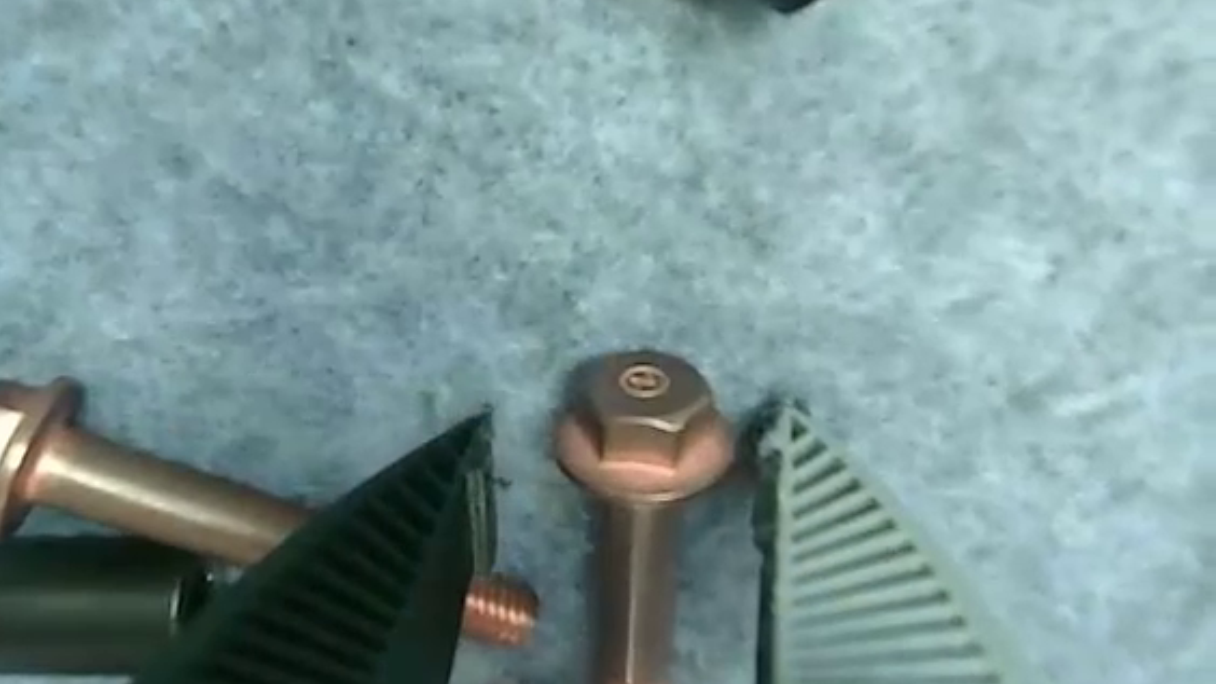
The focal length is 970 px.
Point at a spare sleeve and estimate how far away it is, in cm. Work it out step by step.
Pixel: (42, 603)
Endpoints: (65, 673), (67, 535)
Size in pixels = √((67 − 65)² + (673 − 535)²) = 138 px
Physical size ≈ 1.7 cm
Depth = focal length × physical size / size in pixels = 970 × 1.7 / 138 = 11.9 cm
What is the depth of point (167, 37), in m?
0.10
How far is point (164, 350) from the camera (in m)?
0.12
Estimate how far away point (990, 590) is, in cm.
12.7
